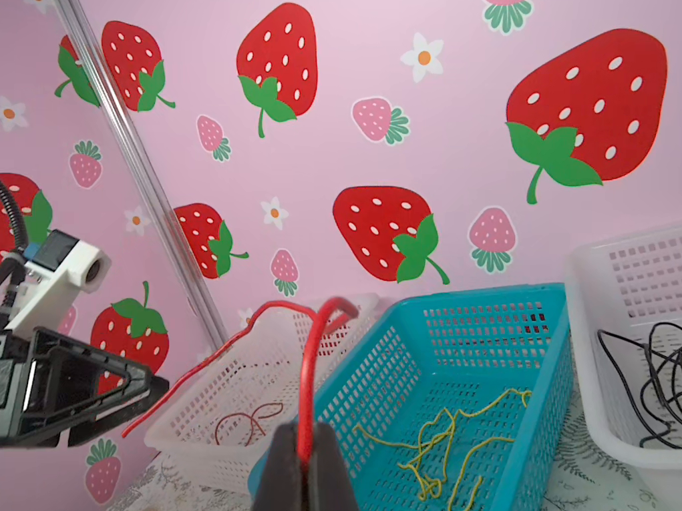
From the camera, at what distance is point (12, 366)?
278 millimetres

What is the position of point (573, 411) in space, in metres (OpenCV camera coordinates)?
(0.252, 0.155, 0.540)

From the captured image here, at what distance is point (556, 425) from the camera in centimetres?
49.1

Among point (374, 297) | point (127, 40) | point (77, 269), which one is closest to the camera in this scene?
point (77, 269)

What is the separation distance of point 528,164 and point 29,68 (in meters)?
0.909

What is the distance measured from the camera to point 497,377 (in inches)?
24.78

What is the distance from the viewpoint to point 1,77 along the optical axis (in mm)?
755

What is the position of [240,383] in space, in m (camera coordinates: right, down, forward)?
(-0.178, 0.203, 0.805)

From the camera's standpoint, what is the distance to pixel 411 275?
30.81 inches

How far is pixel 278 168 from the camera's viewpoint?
81.9 centimetres

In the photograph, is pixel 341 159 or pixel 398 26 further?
pixel 341 159

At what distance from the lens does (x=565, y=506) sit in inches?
17.52

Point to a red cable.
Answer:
(308,362)

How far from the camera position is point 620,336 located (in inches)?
20.91

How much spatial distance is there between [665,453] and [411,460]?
29.4 centimetres

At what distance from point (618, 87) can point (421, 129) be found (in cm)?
24.8

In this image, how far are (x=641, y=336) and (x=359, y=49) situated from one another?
514mm
